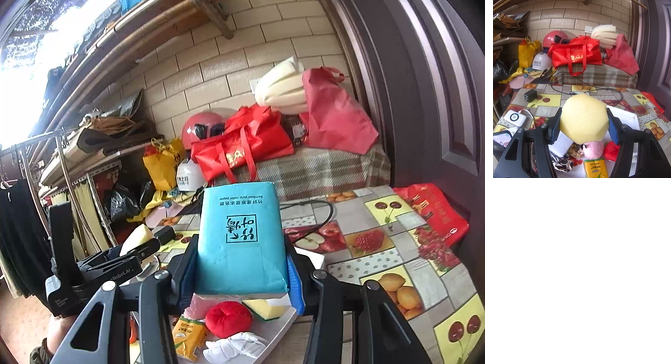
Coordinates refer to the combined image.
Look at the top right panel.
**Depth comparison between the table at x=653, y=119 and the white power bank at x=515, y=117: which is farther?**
Farther: the table

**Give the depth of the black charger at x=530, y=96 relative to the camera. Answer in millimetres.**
Around 337 mm.

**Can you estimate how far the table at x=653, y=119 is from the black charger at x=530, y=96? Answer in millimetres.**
Roughly 626 mm.

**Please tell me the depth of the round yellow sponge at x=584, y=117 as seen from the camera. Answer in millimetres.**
93 mm from the camera.

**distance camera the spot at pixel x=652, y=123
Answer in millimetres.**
It's roughly 281 mm from the lens.

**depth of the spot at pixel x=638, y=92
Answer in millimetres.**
I'd estimate 548 mm.

